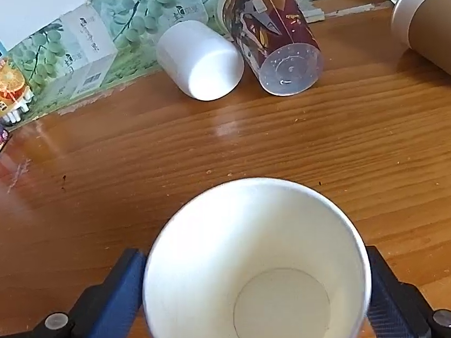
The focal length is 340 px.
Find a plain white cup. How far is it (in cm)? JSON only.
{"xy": [200, 61], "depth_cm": 27.4}
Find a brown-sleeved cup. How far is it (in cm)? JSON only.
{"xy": [431, 20], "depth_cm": 21.9}
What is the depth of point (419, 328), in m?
0.067
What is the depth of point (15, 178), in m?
0.352
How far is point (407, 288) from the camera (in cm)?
8.4
